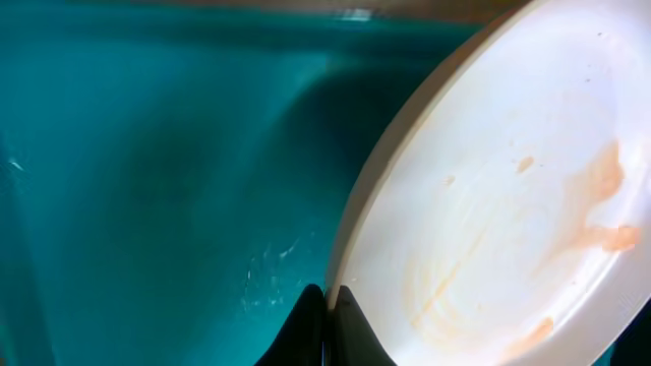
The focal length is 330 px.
1. depth from camera for the spot at (112, 156)
0.176 meters
2. In the actual world, the spot at (169, 111) is how far from the spot at (278, 252)?
0.104 meters
3. depth of the spot at (393, 323)
0.112 meters
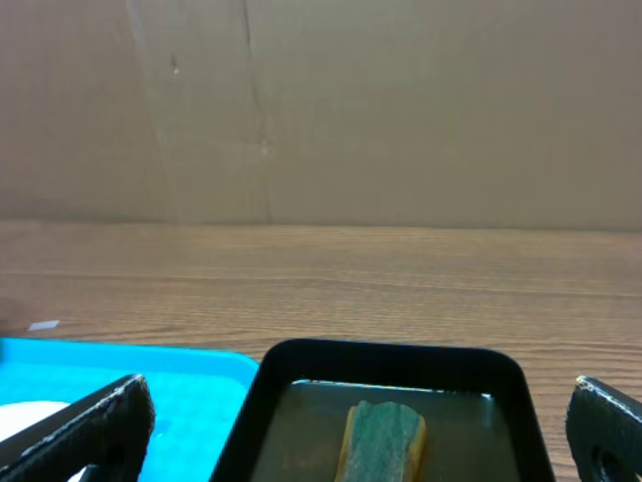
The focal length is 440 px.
4. depth from camera for the spot at (83, 344)
0.392 meters
5. In the actual world, the spot at (286, 62) is how far from the spot at (240, 236)?
0.240 meters
6. depth of the spot at (240, 236)
0.622 meters
